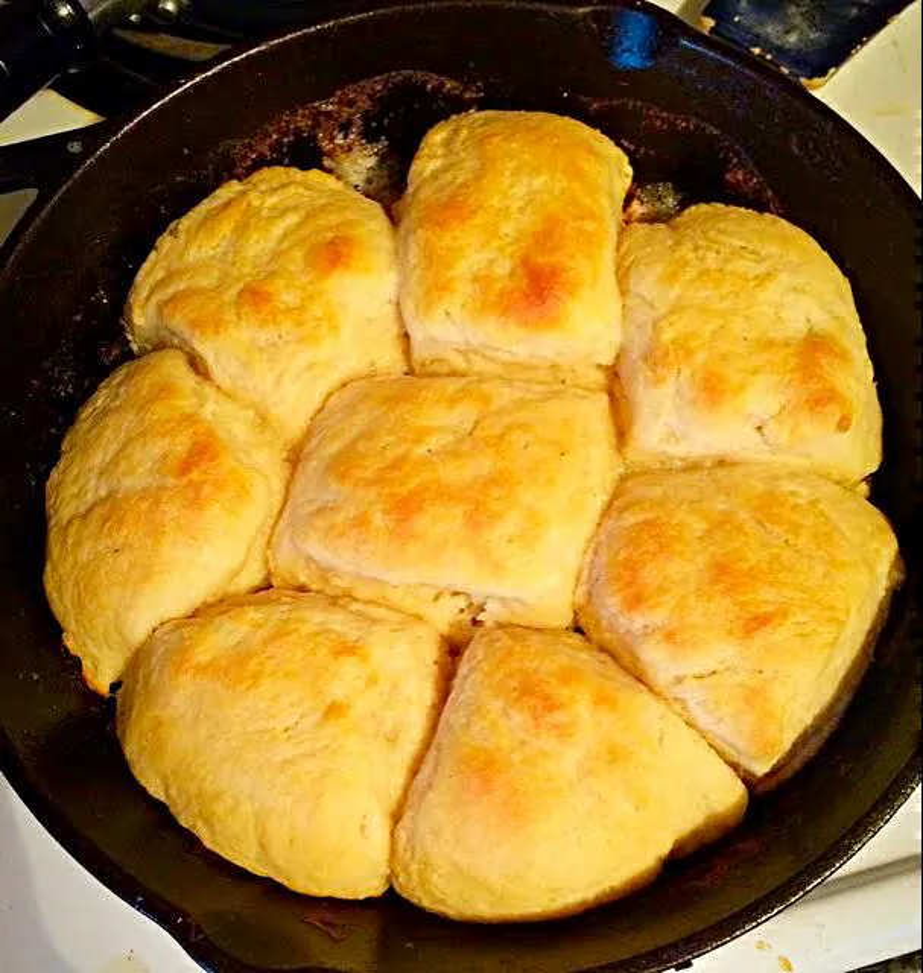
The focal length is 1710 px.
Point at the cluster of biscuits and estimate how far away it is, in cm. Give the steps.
Location: (472, 525)
Endpoints: (58, 610), (879, 440)
Apparent size = √((879 - 58)² + (610 - 440)²) = 838 px
Real size ≈ 22.3 cm
Distance = focal length · real size / apparent size = 1710 · 22.3 / 838 = 45.5 cm
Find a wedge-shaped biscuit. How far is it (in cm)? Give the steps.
Location: (554, 786)
Endpoints: (396, 835), (700, 738)
Apparent size = √((700 - 396)² + (835 - 738)²) = 319 px
Real size ≈ 8.0 cm
Distance = focal length · real size / apparent size = 1710 · 8.0 / 319 = 42.9 cm
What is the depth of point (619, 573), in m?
0.445
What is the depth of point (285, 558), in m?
0.466
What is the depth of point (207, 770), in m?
0.442
